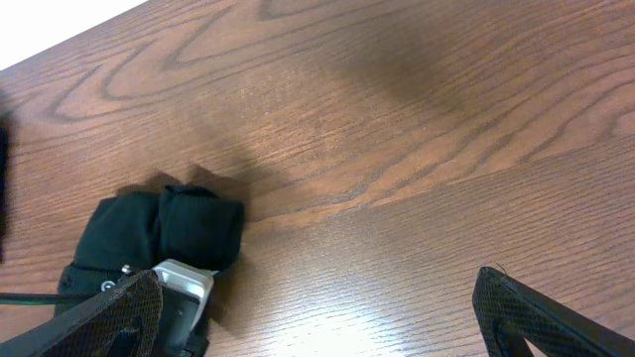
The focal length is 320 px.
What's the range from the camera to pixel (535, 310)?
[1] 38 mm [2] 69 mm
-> [2] 69 mm
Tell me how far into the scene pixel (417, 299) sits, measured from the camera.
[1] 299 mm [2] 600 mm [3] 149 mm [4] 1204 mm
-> [1] 299 mm
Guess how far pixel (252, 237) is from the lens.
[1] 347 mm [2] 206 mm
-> [1] 347 mm
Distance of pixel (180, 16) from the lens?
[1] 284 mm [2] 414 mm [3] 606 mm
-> [2] 414 mm
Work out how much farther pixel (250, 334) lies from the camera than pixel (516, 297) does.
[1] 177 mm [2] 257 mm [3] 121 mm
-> [2] 257 mm
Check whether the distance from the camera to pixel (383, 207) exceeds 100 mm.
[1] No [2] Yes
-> [2] Yes
